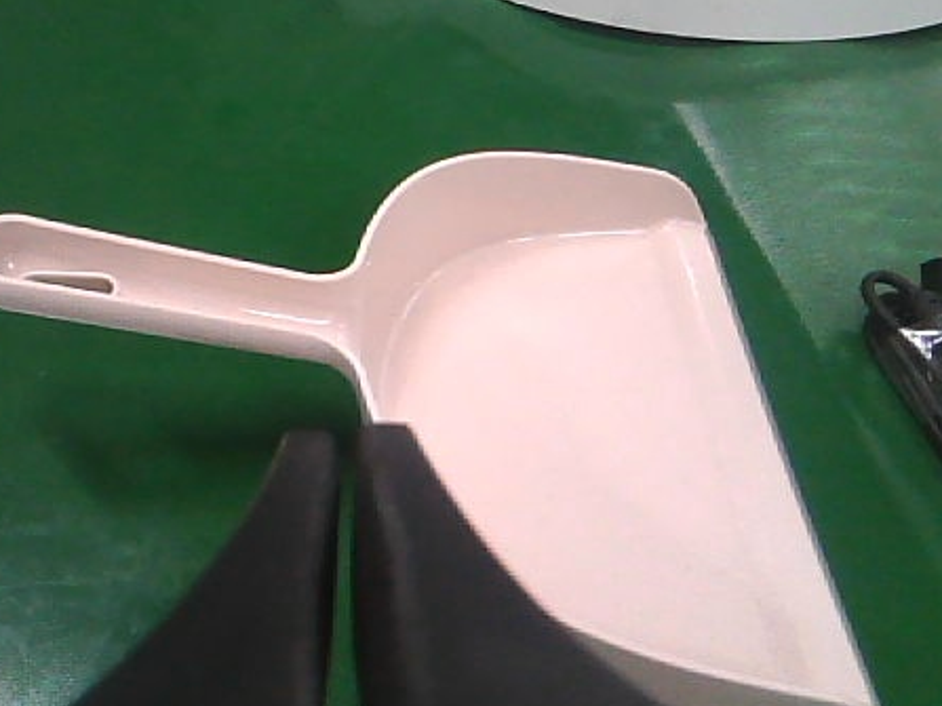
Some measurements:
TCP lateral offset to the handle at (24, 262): left by 9.6 cm
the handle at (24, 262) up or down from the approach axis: down
